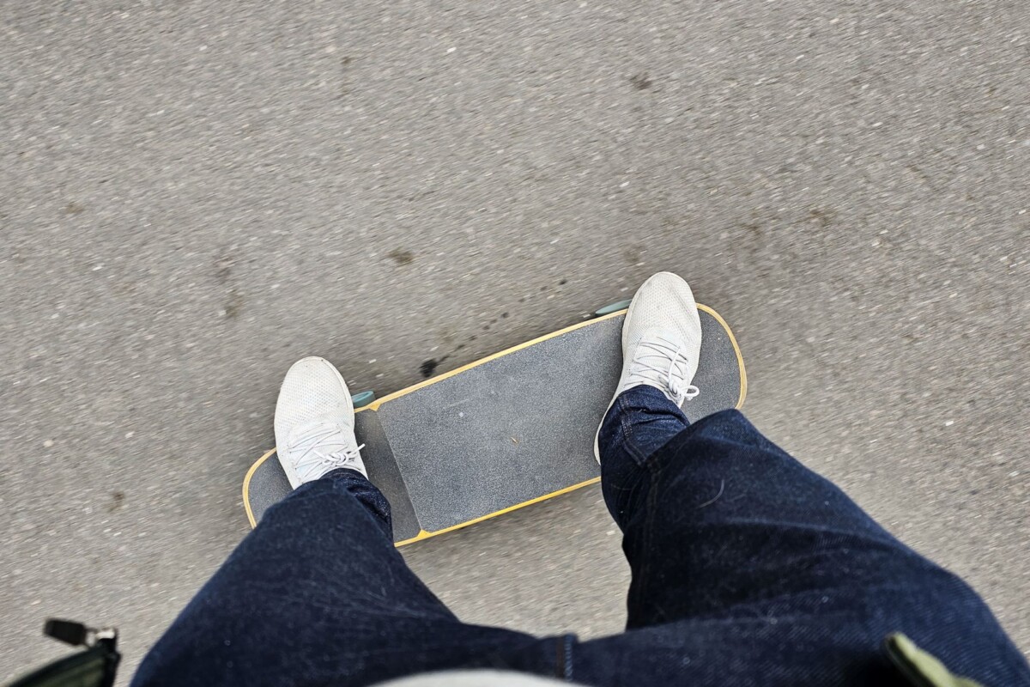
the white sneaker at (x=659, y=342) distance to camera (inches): 45
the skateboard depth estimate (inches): 46
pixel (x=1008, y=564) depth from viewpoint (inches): 48
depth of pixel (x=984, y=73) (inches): 46
